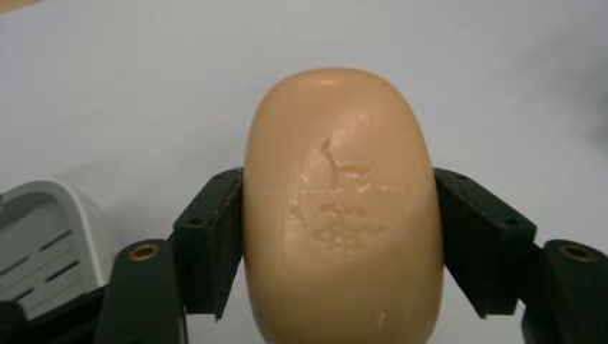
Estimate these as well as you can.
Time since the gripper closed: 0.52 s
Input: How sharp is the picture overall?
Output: The picture is a little soft and grainy, though the markings on the item in the middle can still be seen.
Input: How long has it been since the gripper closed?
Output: 0.52 s
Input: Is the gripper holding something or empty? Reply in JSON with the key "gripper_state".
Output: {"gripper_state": "holding something"}
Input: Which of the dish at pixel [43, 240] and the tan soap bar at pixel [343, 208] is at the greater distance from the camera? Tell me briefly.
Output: The dish is further.
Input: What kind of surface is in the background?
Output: A plain, pale surface
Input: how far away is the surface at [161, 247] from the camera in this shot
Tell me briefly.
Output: Maybe 6.6 centimeters.
